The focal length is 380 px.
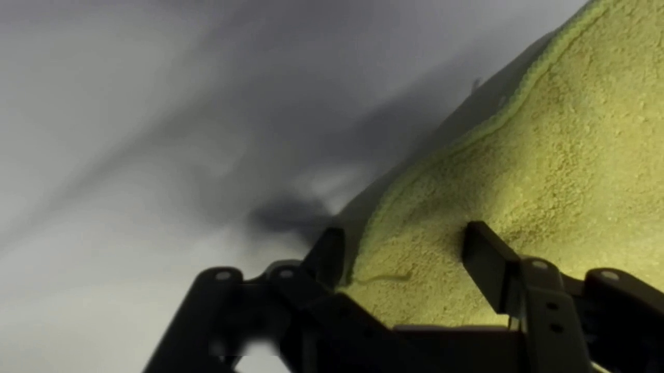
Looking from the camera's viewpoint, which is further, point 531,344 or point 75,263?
point 75,263

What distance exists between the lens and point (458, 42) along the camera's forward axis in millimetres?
131

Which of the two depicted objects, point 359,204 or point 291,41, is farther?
point 359,204

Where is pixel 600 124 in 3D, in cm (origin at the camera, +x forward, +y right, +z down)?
(14.6, 10.3, -2.5)

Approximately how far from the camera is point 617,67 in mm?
138

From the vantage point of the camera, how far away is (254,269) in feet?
0.54

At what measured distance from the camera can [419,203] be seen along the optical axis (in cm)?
15.2

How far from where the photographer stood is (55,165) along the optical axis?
13.2 cm

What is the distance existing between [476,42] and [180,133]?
0.354 ft

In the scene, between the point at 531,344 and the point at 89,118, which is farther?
the point at 89,118

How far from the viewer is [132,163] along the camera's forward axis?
13.6 centimetres

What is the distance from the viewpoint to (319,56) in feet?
0.42

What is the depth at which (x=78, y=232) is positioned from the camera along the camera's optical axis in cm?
14.5

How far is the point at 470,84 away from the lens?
0.14 metres

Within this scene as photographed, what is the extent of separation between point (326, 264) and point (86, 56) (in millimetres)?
100

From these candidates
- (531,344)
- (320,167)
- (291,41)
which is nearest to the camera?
(531,344)

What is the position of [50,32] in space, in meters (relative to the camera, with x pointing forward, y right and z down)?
(0.113, -0.084, -0.047)

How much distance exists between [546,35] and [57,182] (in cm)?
18.0

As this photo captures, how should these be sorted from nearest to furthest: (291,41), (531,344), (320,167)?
(531,344), (291,41), (320,167)

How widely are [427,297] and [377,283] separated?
2.6cm

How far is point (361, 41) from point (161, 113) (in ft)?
0.24

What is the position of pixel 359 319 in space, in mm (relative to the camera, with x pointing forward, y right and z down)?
(90, 6, 31)

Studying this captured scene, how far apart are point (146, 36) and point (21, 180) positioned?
0.227 feet
